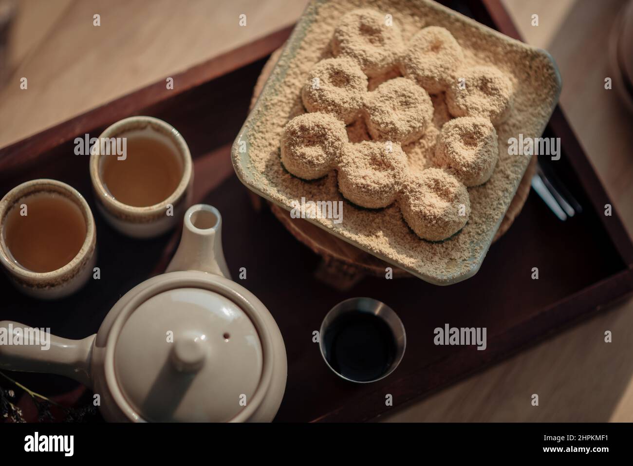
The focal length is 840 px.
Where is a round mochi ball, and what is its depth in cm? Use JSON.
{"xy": [435, 204], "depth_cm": 51.5}
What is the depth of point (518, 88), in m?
0.564
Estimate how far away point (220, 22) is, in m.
0.655
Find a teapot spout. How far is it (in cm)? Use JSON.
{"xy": [200, 242], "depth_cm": 49.4}
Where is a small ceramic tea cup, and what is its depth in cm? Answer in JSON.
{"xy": [149, 213], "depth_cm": 51.9}
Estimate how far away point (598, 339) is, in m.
0.597
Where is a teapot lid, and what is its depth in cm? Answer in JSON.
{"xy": [188, 357], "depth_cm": 43.6}
